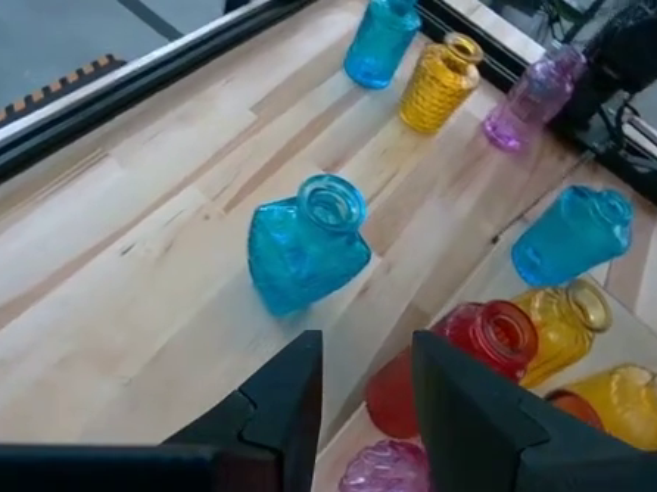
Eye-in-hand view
Assuming the camera doesn't move, which way should the ribbed yellow vase at <447, 78> be pushed sideways so it sits in the horizontal centre of the image?
=> Left.
From this view, does the ribbed yellow vase at <447, 78> appear wider than 4 inches?
=> No.
From the camera's viewpoint, does the red vase at <489, 329> sit closer or farther than the ribbed yellow vase at <447, 78>?
=> Closer.
Ignoring left and right, is the ribbed yellow vase at <447, 78> up or down from the red vase at <489, 329> in the picture?
=> Up.
Which side of the image should the red vase at <489, 329> move toward to become horizontally centred?
=> Left.
